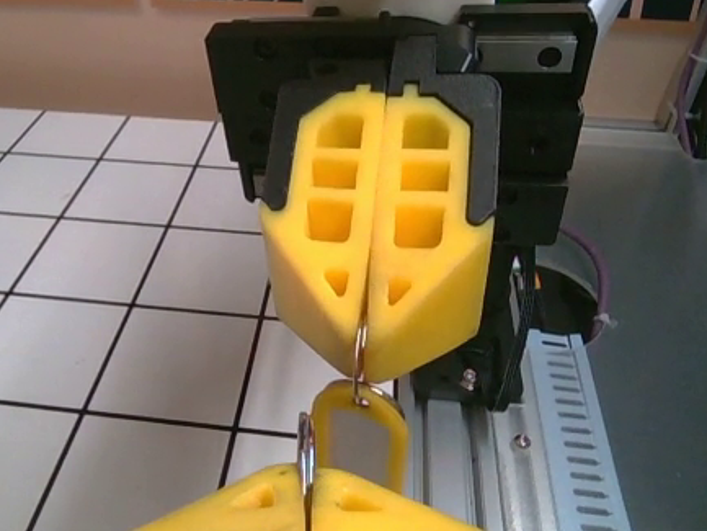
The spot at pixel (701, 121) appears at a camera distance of 68.9 cm.
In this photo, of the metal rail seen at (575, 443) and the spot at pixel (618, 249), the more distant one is the spot at pixel (618, 249).
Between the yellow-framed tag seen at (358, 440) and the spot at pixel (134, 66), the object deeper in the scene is the spot at pixel (134, 66).
